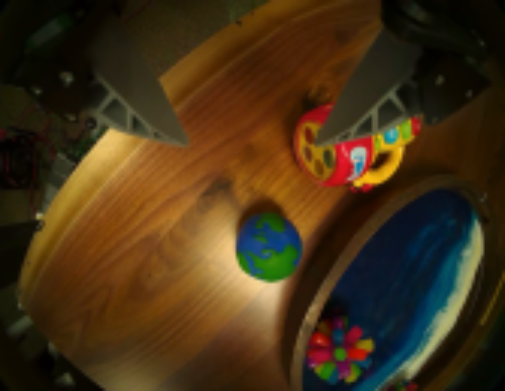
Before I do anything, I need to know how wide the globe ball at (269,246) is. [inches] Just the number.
2.4
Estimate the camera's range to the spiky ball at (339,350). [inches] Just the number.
6.5
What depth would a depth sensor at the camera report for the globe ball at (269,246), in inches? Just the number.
6.1
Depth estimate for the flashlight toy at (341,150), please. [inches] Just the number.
5.8
